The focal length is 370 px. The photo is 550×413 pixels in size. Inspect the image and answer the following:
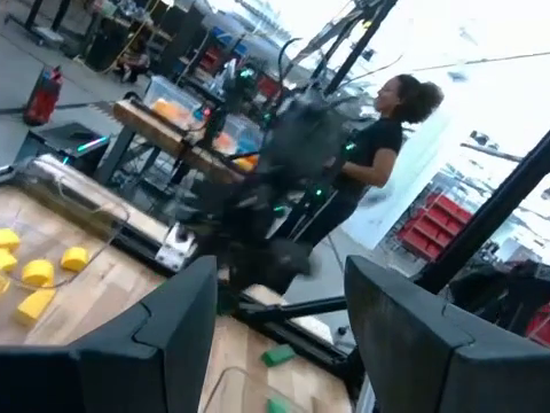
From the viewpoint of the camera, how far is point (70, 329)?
0.44m

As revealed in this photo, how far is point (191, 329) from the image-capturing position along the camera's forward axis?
2.90 inches

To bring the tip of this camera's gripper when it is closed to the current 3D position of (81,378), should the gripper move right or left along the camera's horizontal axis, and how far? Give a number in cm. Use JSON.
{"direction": "left", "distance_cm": 2.1}

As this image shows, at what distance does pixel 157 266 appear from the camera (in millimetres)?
654

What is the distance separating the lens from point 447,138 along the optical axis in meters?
4.85

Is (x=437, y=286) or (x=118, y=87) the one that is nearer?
(x=437, y=286)

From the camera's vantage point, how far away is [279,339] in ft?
2.31

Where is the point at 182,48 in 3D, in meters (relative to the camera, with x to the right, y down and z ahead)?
(-1.100, -1.871, 4.341)

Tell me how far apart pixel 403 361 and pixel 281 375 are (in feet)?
1.98

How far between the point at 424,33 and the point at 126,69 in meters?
3.50

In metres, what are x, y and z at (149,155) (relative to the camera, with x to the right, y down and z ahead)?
(-0.892, -0.362, 2.581)

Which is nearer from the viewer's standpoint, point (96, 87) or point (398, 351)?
point (398, 351)

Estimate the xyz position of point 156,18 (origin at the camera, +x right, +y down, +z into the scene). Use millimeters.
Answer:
(-1415, -2230, 4322)

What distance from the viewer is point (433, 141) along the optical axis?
187.82 inches

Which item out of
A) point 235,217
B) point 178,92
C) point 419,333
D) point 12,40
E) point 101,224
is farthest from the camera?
point 12,40

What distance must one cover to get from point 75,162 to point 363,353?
1786 mm

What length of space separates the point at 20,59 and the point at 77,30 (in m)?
0.90

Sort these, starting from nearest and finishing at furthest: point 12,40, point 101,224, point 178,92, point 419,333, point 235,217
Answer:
1. point 419,333
2. point 235,217
3. point 101,224
4. point 178,92
5. point 12,40

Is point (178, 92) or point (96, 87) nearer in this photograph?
point (178, 92)

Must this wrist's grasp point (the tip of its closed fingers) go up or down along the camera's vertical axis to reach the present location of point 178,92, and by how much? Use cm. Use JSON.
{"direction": "up", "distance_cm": 59.3}

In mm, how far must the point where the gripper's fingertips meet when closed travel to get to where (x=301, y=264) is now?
264

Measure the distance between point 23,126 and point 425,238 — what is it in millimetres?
4656

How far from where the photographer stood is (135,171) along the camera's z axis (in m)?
2.48

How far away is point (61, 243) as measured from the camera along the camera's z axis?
559 mm

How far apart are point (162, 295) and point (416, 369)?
5.2cm

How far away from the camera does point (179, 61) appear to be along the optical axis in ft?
14.36

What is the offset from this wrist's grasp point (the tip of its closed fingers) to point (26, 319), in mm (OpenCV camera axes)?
(-287, 109, 293)
